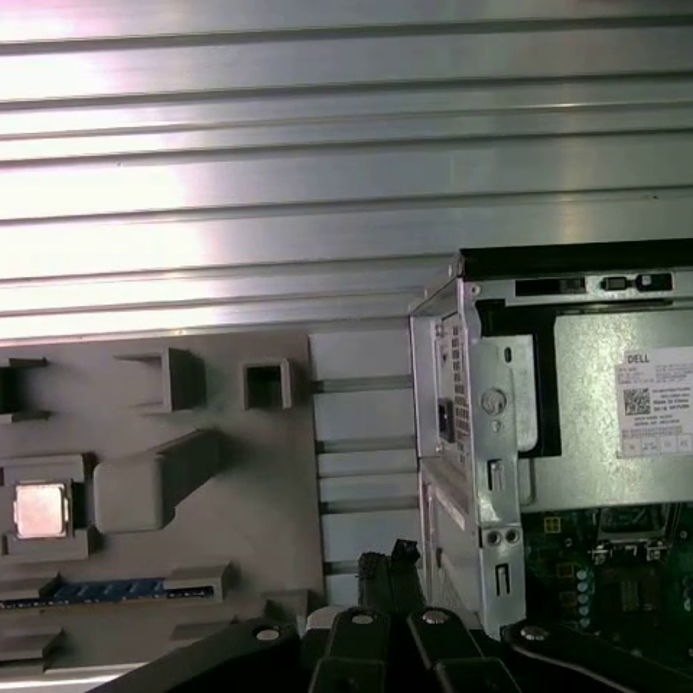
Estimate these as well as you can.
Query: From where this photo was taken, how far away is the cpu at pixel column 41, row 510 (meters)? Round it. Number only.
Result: 0.36
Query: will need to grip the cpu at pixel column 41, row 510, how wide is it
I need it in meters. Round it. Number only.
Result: 0.03
